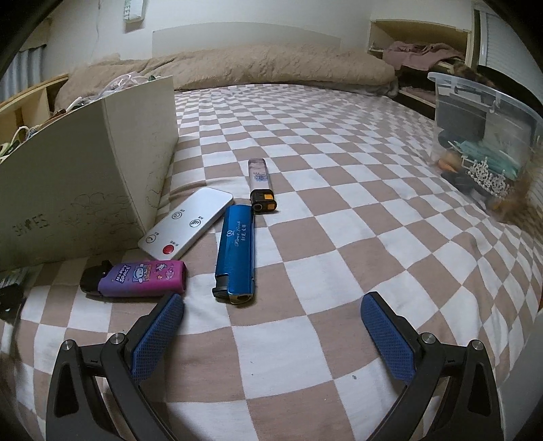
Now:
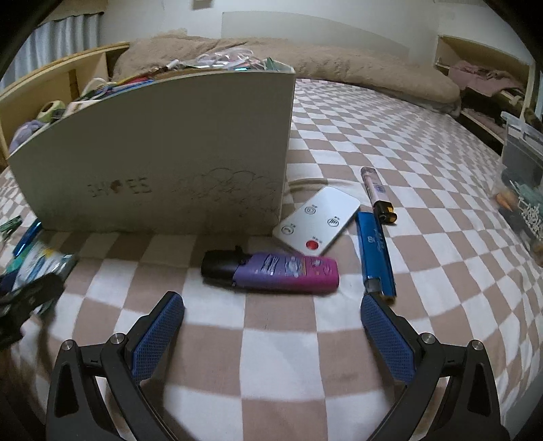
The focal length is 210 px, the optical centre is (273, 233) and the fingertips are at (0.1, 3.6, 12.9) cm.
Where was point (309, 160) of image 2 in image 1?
[197, 165]
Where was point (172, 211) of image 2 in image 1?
[67, 238]
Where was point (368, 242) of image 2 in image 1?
[227, 237]
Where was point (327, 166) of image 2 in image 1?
[214, 167]
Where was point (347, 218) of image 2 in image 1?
[211, 216]
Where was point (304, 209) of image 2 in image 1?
[171, 215]
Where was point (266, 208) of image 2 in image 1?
[126, 222]
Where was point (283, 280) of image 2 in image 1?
[132, 287]
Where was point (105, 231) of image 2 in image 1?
[37, 264]
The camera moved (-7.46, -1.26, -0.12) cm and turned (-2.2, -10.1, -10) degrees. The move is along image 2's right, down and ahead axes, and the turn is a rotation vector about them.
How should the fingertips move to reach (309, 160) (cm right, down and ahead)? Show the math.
Same point in image 1: (197, 165)
Lens distortion: too large to triangulate
Estimated depth: about 23.4 cm
Right of the camera: about 4.2 cm
Down from the camera: about -8.6 cm
From the fingertips = (right, down, depth) - fingertips = (4.2, -8.6, 23.4) - (0.1, 3.6, 12.9) = (4.1, -12.2, 10.5) cm
Would closing now pinch that exact spot? no
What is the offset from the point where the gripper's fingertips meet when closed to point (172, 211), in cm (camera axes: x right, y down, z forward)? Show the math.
Same point in image 1: (67, 238)
Lens distortion: too large to triangulate
Estimated depth: about 13.7 cm
Right of the camera: about -7.2 cm
Down from the camera: about -1.6 cm
From the fingertips = (right, down, depth) - fingertips = (-7.2, -1.6, 13.7) - (0.1, 3.6, 12.9) = (-7.3, -5.2, 0.8) cm
Would closing now pinch that exact spot? no
